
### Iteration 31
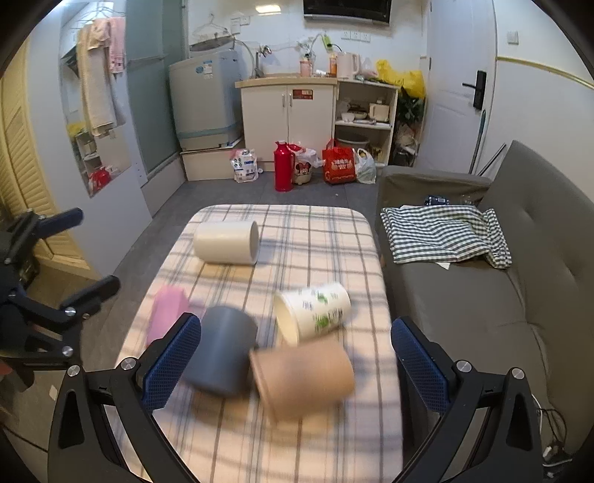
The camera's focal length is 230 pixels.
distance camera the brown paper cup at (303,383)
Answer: 0.174 m
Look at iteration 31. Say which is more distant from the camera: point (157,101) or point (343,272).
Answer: Point (157,101)

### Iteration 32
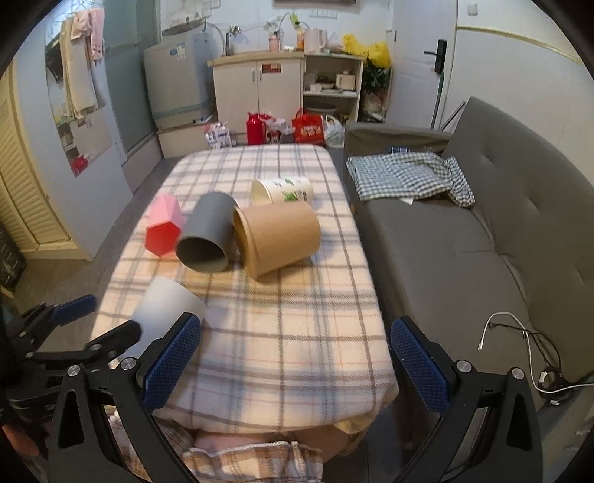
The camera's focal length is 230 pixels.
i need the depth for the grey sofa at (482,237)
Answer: 0.630 m

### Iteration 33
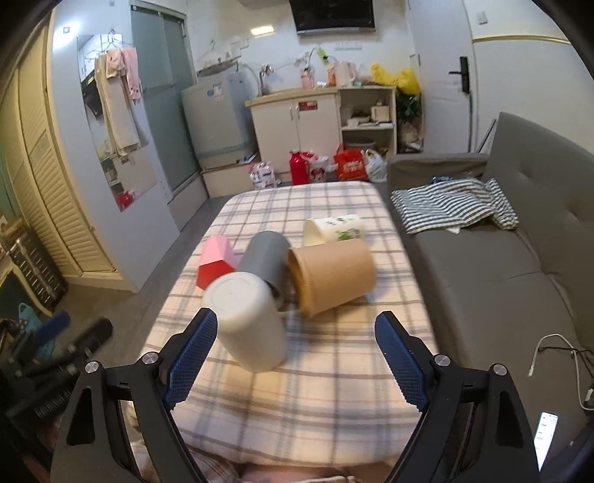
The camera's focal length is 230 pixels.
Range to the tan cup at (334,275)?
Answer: 0.242 m
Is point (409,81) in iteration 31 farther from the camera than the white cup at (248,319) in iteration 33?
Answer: Yes
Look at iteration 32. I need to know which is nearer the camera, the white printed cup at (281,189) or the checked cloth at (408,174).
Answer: The white printed cup
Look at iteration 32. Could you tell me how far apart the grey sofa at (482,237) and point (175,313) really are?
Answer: 0.910 m
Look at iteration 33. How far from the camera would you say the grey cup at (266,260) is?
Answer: 0.284 m
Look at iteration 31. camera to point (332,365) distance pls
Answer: 0.190 m
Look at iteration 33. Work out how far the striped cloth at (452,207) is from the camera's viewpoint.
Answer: 0.707 m
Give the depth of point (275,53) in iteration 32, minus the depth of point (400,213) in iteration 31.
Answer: 0.435 m
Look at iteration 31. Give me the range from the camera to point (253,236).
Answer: 0.363 m
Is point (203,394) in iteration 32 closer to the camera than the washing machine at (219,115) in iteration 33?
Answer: Yes
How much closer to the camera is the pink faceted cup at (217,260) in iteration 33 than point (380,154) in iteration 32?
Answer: 0.665 m
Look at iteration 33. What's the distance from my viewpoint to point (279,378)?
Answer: 0.223 m
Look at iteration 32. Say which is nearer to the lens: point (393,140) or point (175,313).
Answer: Point (175,313)
